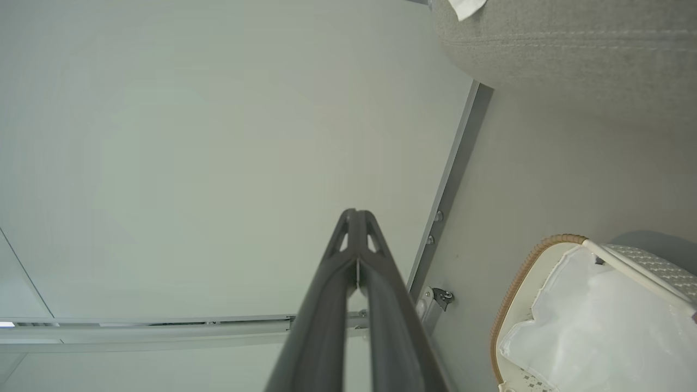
Of the spot at [570, 198] and the spot at [49, 188], the one nearer the lens is the spot at [570, 198].
The distance from the spot at [570, 198] to the spot at [134, 341] is 119.0 cm.
The spot at [134, 341] is at a depth of 79.0 cm.
From the camera's viewpoint, the farther of the spot at [565, 333] and the spot at [501, 34] is the spot at [565, 333].
The distance from the camera to the spot at [110, 60] comes out to 52.2 cm.
